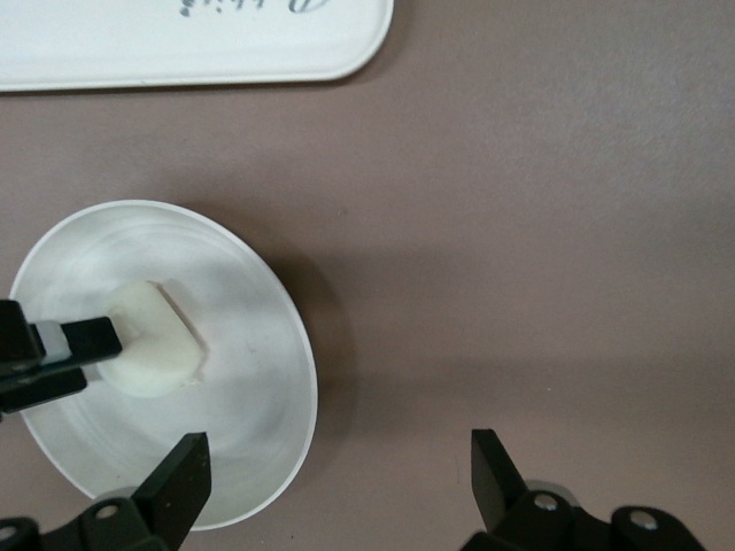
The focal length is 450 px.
How far away from the viewer does the bun at (x=155, y=344) sit?
26.5 centimeters.
Compare the depth of the plate at (x=253, y=344) and the surface at (x=401, y=44). Which is farther?
The plate at (x=253, y=344).
Find the depth of the surface at (x=333, y=521).
27.3 centimeters.
